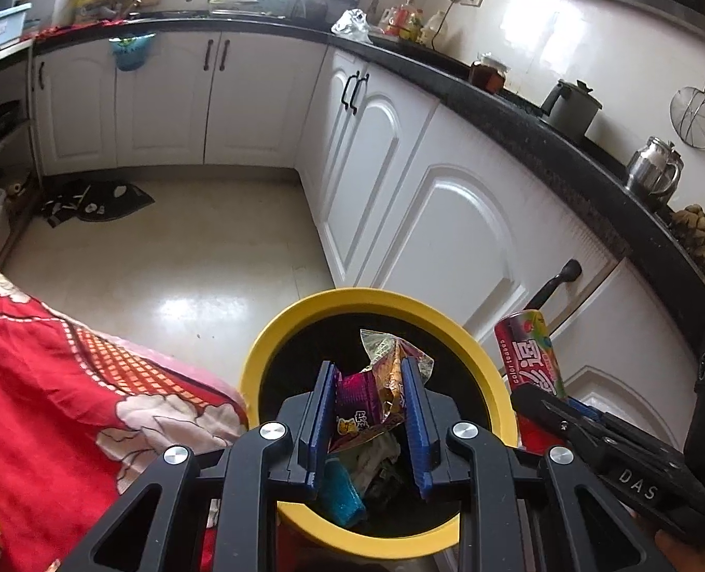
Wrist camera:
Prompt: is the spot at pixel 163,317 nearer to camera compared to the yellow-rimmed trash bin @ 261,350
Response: No.

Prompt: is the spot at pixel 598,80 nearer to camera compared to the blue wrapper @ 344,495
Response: No.

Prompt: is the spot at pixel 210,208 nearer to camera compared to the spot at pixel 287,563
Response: No.

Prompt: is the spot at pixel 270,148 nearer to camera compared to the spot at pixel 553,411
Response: No.

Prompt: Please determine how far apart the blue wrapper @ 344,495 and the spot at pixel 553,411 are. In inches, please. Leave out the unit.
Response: 10.2

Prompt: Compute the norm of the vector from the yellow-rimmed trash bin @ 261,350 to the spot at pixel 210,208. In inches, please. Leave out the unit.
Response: 43.5

